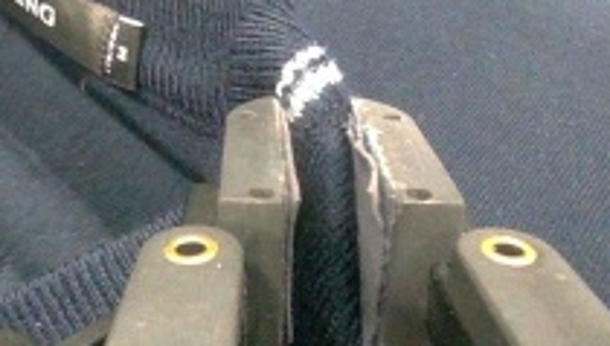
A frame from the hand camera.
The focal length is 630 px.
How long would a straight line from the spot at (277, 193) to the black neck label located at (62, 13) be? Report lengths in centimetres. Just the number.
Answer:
11.2
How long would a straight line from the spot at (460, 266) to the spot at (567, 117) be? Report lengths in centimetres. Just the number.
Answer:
14.5
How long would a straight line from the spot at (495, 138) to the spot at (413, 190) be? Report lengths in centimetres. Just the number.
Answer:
12.0
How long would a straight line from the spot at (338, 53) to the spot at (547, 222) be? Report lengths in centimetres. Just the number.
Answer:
8.7
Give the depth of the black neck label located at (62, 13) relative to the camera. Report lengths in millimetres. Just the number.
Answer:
162
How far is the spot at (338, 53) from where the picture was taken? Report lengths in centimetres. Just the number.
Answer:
21.6
